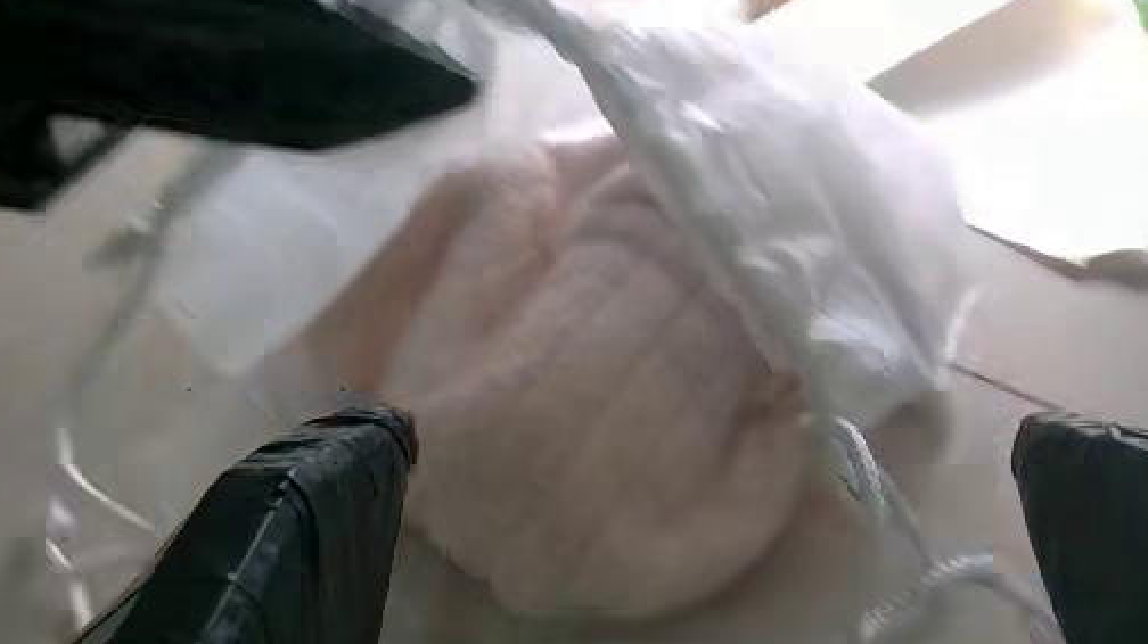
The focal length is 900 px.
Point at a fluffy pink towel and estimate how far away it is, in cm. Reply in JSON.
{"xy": [611, 433], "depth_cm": 15.1}
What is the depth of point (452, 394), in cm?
15.2
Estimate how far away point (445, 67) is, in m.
0.128
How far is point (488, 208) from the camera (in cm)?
17.5
